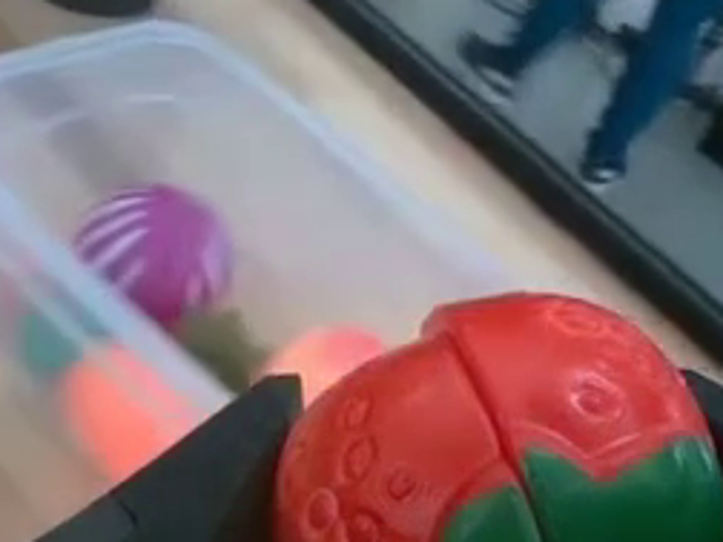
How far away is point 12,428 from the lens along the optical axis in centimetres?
29.5

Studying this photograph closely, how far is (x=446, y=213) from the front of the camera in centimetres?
47.3

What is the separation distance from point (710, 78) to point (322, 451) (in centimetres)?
332.4

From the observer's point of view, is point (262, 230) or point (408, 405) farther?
point (262, 230)

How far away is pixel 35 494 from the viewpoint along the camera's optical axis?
0.929 ft

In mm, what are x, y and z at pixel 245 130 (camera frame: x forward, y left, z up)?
(343, 42, 52)

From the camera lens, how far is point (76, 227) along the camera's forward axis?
332 millimetres

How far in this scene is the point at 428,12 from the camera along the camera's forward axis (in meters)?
2.83

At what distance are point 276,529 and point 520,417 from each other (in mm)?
25

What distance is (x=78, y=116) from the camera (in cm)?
31.0

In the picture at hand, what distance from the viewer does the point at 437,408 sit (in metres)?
0.08

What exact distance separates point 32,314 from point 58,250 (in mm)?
52

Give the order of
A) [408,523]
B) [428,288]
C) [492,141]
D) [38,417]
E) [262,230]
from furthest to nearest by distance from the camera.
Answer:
[492,141] > [262,230] > [428,288] > [38,417] > [408,523]

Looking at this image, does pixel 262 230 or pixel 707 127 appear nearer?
pixel 262 230

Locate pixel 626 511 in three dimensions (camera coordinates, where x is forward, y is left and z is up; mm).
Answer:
(75, -21, -19)

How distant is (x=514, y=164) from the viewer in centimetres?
52.4

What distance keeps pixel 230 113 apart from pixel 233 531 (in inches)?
10.94
